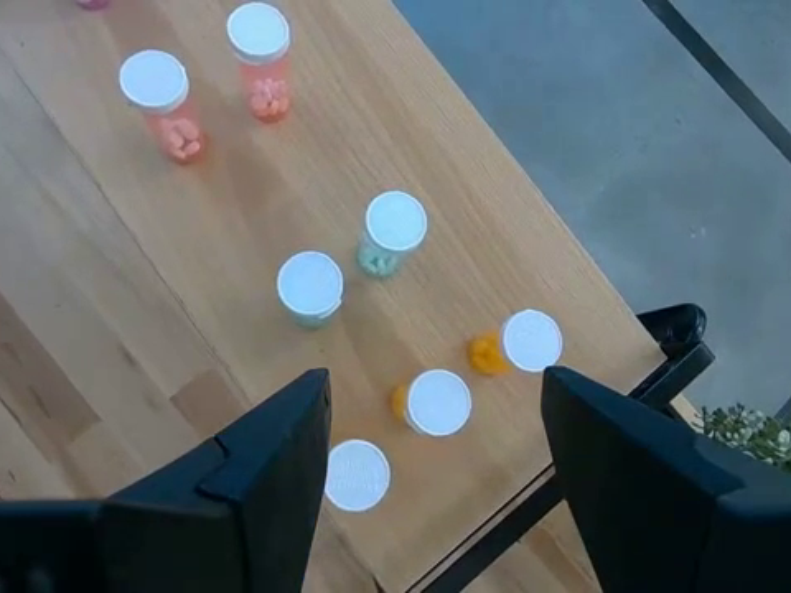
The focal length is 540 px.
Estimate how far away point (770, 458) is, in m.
0.283
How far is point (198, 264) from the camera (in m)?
0.269
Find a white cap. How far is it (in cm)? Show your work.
Position in the image: (360, 470)
Endpoints: (357, 440), (357, 511)
Size in the image = 511 - 440 = 71 px
Actual size ≈ 2.6 cm
Distance from the camera = focal length * actual size / size in the image = 540 * 2.6 / 71 = 19.8 cm
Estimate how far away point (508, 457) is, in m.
0.277
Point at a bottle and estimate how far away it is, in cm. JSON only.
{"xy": [155, 83], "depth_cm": 22.0}
